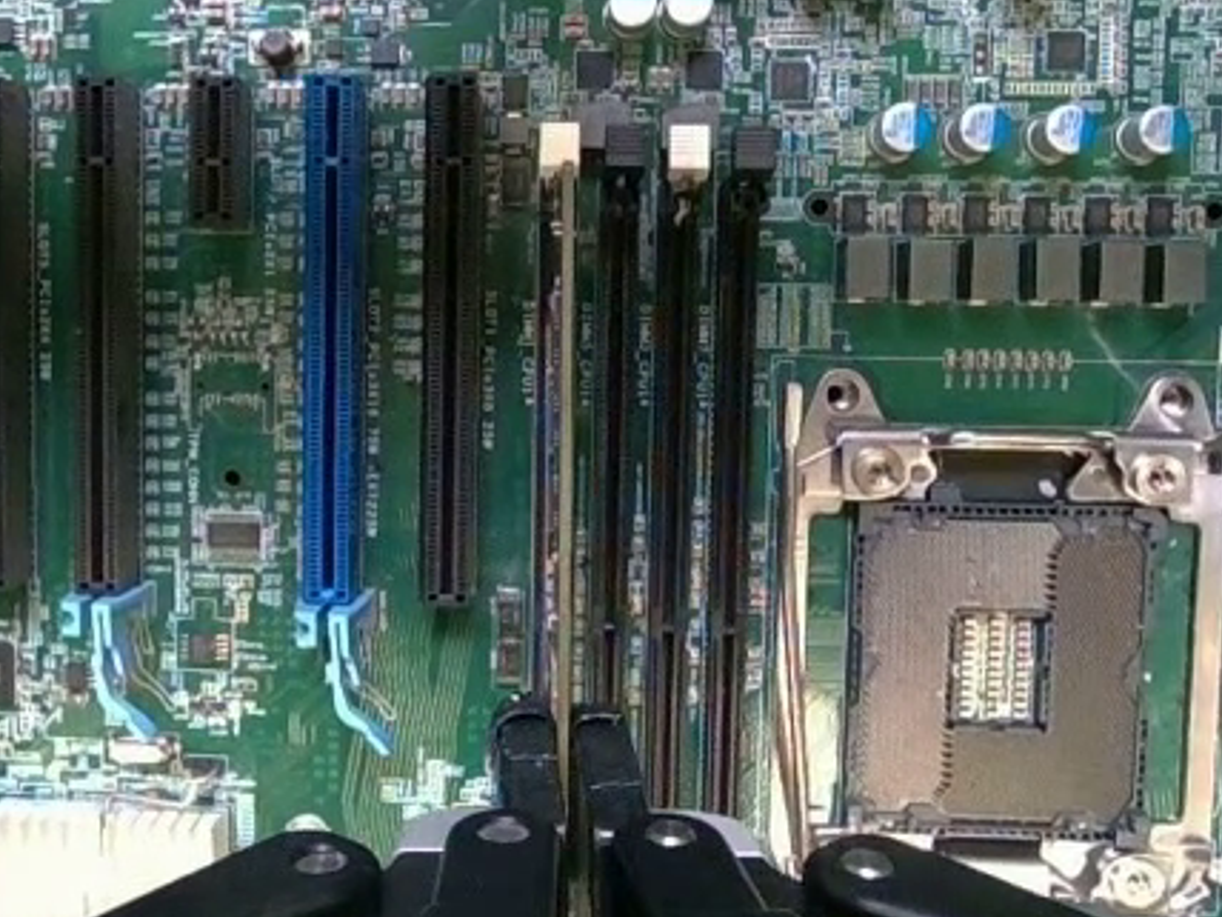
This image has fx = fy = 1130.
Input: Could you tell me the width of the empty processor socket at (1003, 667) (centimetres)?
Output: I'd estimate 4.9 cm.
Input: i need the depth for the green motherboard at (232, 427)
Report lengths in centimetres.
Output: I'd say 20.3 cm.
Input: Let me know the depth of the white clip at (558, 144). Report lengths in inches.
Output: 7.0 in from the camera.
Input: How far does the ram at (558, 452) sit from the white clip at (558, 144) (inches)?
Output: I get 2.0 in.
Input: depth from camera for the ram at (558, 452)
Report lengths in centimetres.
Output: That's 19.4 cm.
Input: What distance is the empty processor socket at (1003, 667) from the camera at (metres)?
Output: It's about 0.194 m away.
